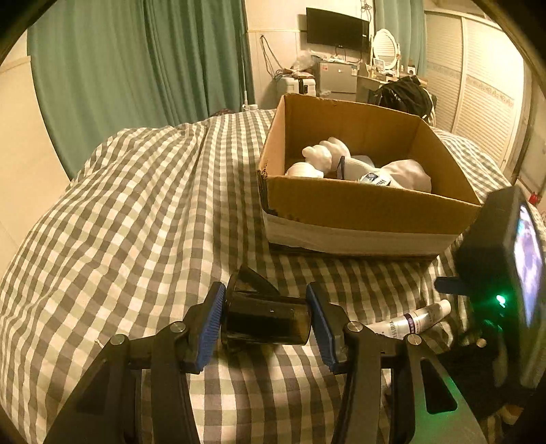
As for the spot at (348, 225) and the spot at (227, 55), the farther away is the spot at (227, 55).
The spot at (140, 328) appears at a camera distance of 111 mm.
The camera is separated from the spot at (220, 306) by 100 mm.
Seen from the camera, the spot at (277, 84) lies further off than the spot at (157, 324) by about 1459 mm.
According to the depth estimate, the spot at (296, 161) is 301 mm from the camera.
